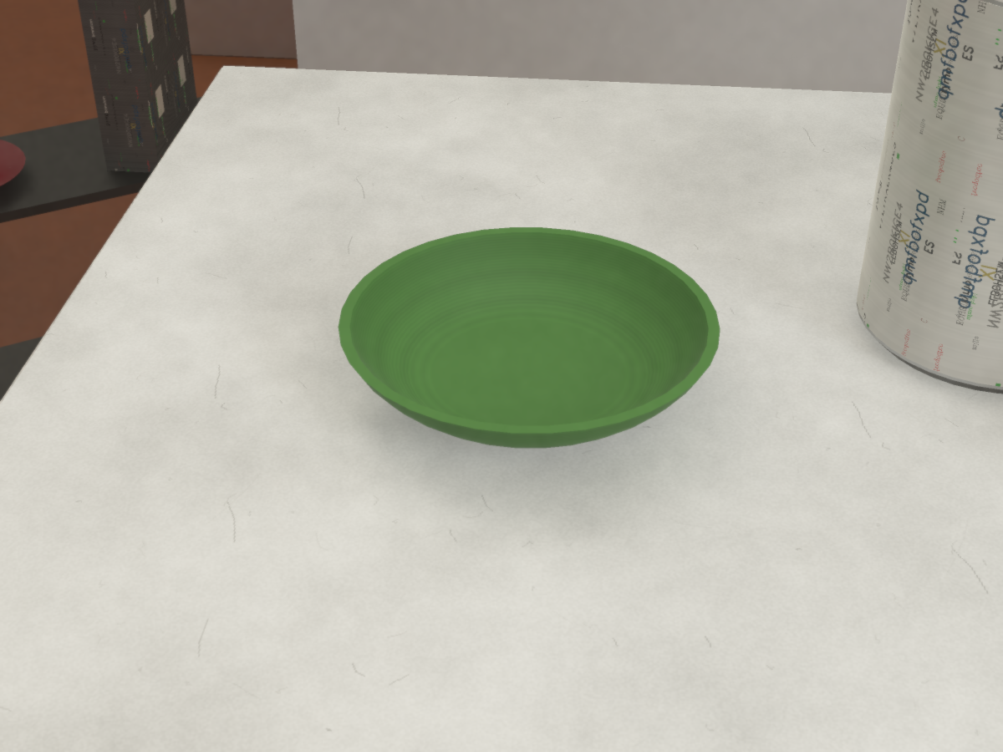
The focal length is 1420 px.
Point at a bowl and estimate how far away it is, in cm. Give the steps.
Pixel: (529, 335)
Edges: (339, 337), (719, 337)
Size in the image = 719 − 339 = 380 px
Physical size ≈ 9.7 cm
Depth = focal length × physical size / size in the image = 1420 × 9.7 / 380 = 36.2 cm
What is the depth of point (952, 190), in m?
0.353
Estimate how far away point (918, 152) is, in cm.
35.8
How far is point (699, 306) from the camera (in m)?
0.378
